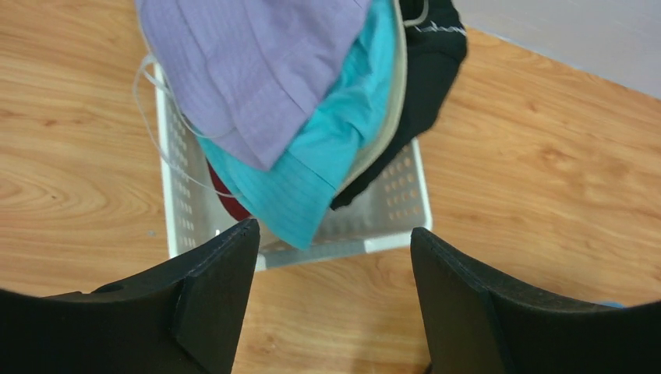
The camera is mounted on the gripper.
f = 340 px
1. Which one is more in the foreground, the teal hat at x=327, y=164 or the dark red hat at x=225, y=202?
The teal hat, I think.
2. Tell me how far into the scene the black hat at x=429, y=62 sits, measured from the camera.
10.0 inches.
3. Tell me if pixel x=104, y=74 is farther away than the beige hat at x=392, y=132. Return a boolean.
true
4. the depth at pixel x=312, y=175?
I'd estimate 9.3 inches.
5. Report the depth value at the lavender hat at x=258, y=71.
Around 10.1 inches.
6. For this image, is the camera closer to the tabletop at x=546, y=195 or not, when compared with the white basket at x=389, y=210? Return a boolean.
false
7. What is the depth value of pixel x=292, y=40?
9.6 inches or so.
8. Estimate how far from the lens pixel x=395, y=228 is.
I'd estimate 13.3 inches.
